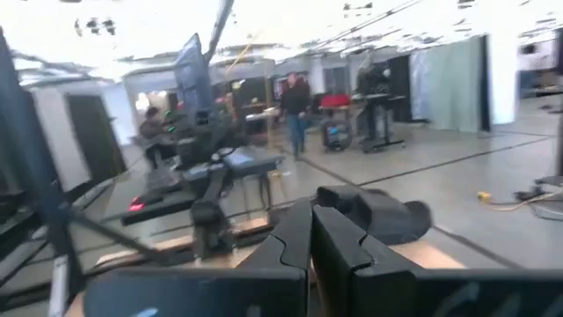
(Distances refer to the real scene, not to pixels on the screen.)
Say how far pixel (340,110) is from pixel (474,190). 3.01 m
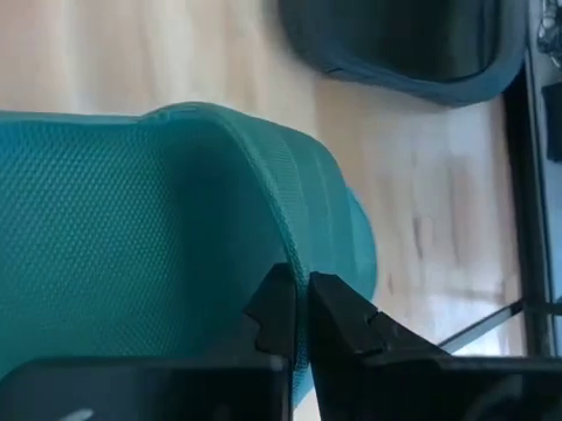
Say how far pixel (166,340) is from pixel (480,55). 0.28 m
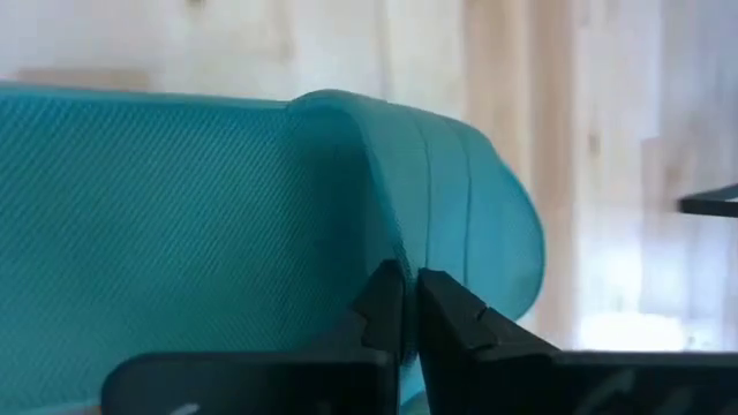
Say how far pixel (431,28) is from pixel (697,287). 0.32 m
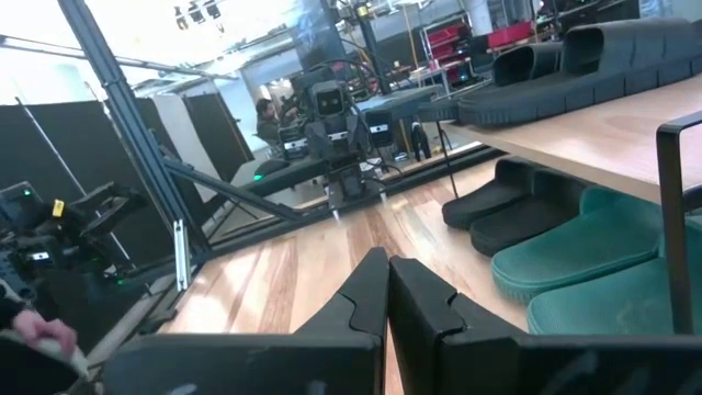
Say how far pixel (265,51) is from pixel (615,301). 4.58 m
